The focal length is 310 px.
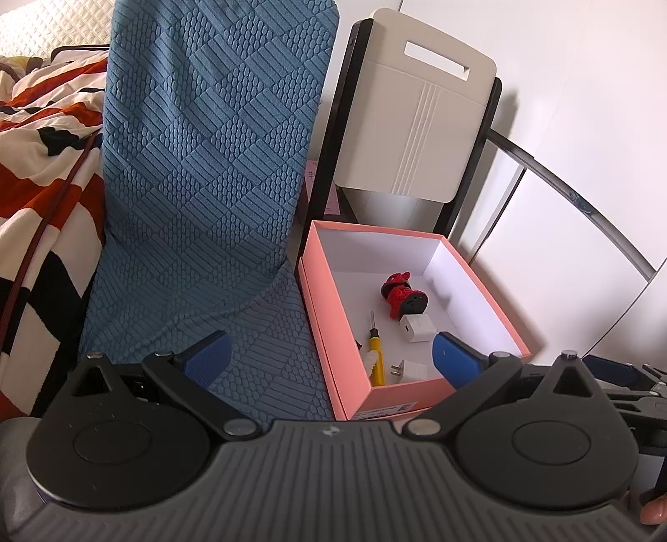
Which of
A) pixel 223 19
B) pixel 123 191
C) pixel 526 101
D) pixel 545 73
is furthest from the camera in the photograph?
pixel 526 101

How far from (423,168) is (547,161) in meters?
0.278

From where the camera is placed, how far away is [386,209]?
1224 mm

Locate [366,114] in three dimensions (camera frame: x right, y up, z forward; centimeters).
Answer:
(5.5, 25.3, 49.2)

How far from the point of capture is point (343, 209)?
1.555 m

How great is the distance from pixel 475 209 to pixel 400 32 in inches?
17.77

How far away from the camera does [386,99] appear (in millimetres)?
484

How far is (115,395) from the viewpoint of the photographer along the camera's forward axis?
6.1cm

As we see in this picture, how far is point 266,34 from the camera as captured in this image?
37.0 centimetres

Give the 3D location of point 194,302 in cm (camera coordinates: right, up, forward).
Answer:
(-23.8, -6.7, 49.2)

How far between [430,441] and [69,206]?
0.531m

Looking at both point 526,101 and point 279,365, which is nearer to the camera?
point 279,365

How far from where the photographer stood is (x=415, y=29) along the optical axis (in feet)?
1.368

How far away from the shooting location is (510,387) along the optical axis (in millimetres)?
79

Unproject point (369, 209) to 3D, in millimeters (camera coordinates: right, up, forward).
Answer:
(160, 240, 1380)

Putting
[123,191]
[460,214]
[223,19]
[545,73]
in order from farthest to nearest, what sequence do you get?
[460,214], [545,73], [123,191], [223,19]

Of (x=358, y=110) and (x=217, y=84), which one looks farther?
(x=358, y=110)

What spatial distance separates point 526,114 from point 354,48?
43.8 centimetres

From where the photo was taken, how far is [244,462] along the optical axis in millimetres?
48

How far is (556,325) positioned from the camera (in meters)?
0.490

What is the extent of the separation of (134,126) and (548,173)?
30.36 inches

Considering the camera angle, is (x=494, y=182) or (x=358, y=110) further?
(x=494, y=182)

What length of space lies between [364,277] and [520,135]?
1.636 ft
